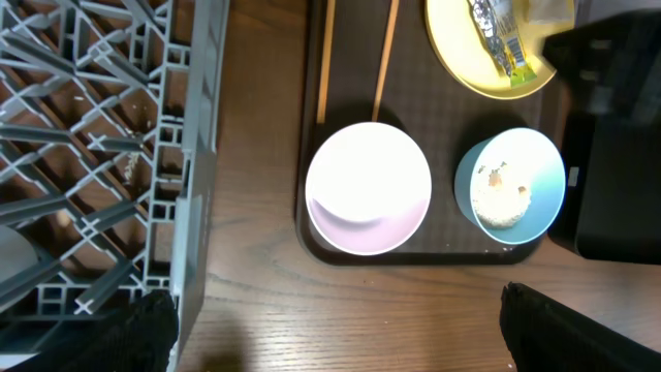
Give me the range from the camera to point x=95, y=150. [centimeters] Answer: 28.5 centimeters
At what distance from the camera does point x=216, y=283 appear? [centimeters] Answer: 32.5 centimeters
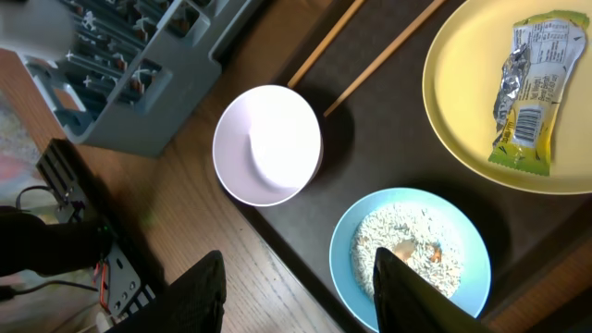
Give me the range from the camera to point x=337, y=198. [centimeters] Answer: 31.1 centimeters
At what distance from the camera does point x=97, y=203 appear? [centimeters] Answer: 43.3 centimeters
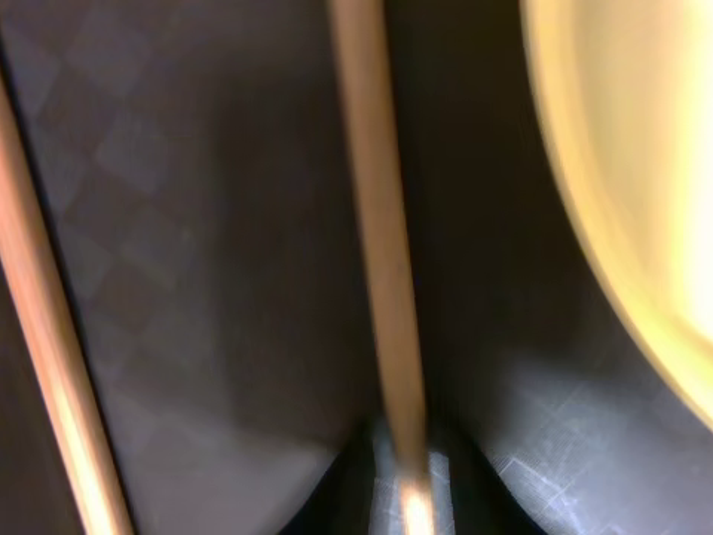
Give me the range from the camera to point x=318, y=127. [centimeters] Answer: 8.5 centimeters
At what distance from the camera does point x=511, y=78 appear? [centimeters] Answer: 7.8 centimeters
